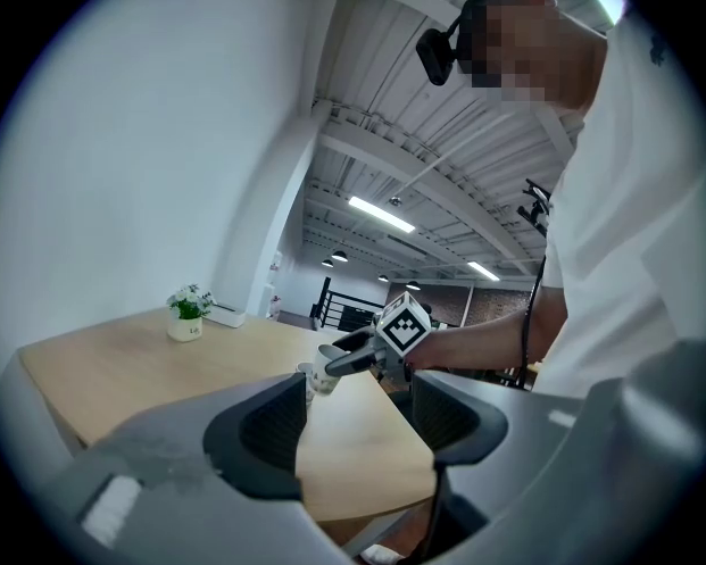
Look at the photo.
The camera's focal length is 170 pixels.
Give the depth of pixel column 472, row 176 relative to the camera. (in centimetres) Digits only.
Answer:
175.5
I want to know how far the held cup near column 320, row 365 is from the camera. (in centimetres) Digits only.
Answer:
28.3
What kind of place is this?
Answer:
It is a large indoor room with white walls, a high exposed ceiling and long strip lights.
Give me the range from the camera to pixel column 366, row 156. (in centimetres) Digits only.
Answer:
171.4
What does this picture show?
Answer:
A fisheye view past dark gripper jaws shows a person in a white T-shirt reaching over a light wooden table with a gloved hand that has a patterned marker cube on it, holding a light-coloured cup.
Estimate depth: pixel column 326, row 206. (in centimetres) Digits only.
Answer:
346.4
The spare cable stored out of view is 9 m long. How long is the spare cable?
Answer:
The spare cable is 9 m long.
